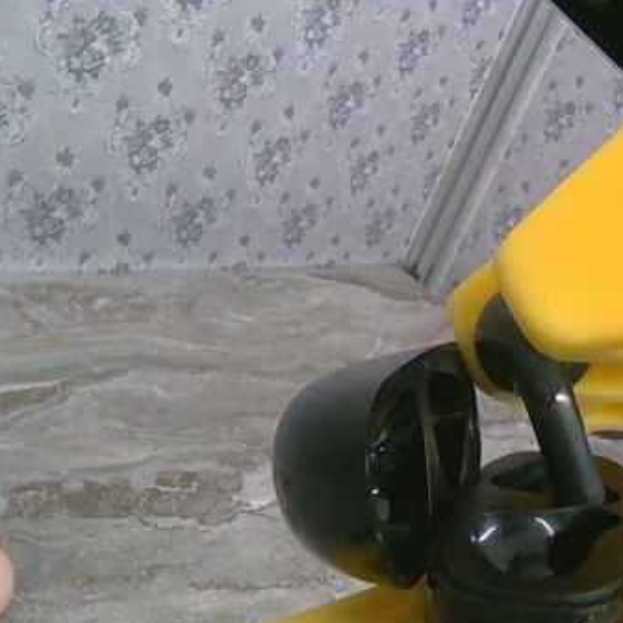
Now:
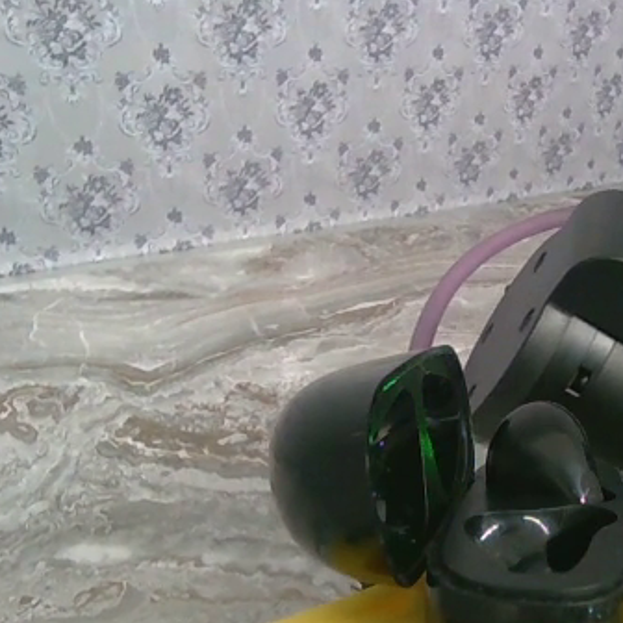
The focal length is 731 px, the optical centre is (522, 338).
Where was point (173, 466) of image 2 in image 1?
out of view
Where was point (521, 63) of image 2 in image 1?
[268, 120]
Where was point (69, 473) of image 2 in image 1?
out of view
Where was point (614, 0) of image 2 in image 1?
[380, 75]
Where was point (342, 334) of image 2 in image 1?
out of view
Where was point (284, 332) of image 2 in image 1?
out of view
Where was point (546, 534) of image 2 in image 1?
on the gripper
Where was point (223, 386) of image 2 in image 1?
out of view
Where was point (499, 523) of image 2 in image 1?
on the gripper
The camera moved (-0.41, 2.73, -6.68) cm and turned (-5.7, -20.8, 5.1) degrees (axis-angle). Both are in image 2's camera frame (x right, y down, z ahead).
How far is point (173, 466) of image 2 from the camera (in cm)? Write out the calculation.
Same point in image 1: out of view, so can't triangulate
Estimated depth ~ 40.9 cm
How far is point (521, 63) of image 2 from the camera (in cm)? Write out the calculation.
Same point in image 1: (268, 120)
Lens distortion: small
With the camera's turn undone = (268, 120) rotated by (5.7, 20.8, -5.1) degrees = (518, 65)
Parallax in x = 518 - 521 = -3 px, too small to triangulate
Estimated depth ~ 71.6 cm
